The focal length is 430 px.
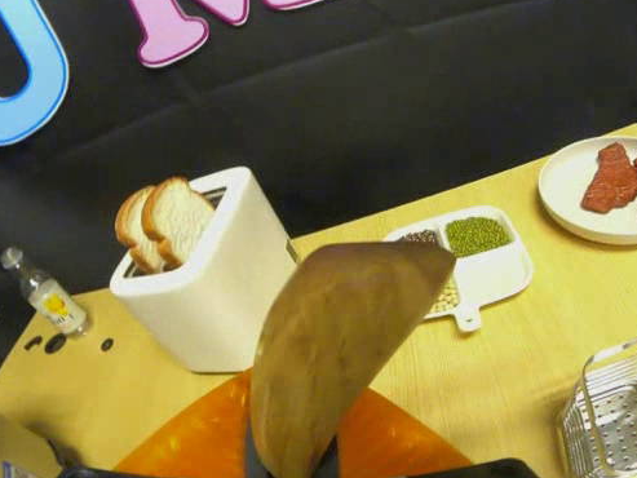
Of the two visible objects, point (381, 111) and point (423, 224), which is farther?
point (381, 111)

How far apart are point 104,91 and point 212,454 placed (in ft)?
2.040

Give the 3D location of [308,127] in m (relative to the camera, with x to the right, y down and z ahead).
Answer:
(-0.014, -0.190, 0.603)

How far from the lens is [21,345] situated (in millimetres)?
631

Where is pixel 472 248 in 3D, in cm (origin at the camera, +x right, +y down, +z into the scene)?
(16.9, 1.6, 43.6)

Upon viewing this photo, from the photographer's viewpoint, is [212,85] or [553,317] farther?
[212,85]

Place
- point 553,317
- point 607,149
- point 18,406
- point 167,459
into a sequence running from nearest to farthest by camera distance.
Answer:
point 167,459
point 553,317
point 607,149
point 18,406

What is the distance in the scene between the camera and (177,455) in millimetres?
83

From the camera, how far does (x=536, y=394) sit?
0.280 meters

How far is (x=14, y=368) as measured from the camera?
22.58 inches

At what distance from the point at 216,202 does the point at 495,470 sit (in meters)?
0.428

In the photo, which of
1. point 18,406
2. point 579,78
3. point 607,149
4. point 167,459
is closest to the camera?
point 167,459

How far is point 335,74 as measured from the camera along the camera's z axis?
55.7cm

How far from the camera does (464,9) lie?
51.0 centimetres

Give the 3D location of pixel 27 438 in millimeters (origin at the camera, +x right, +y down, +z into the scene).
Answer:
(-294, 255, 308)

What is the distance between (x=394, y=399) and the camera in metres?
0.336

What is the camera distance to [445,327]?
37.9 cm

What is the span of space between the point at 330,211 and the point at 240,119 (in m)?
0.228

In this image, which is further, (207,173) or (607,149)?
(207,173)

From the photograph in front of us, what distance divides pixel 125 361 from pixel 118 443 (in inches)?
5.96

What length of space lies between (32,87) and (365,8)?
542 millimetres

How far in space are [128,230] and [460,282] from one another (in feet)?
1.079

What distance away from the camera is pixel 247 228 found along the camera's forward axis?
41.9 centimetres
